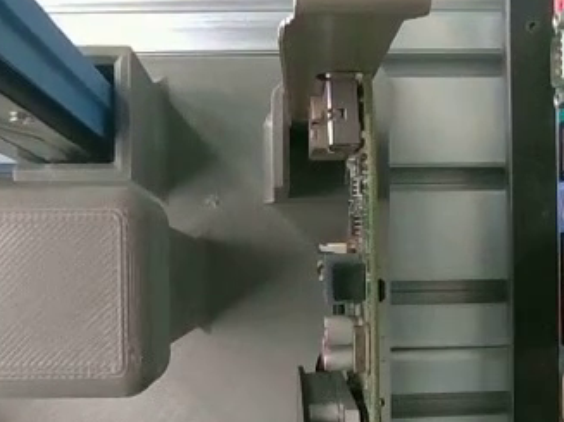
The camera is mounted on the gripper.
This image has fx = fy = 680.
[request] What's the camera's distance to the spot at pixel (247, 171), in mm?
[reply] 238 mm
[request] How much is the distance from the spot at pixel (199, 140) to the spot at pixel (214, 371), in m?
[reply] 0.080 m
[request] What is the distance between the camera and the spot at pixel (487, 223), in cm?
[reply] 23.9 cm
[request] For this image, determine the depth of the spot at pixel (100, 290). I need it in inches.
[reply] 3.7 in
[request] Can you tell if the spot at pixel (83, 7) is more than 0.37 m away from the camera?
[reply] No
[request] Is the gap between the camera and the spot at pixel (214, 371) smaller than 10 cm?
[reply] No
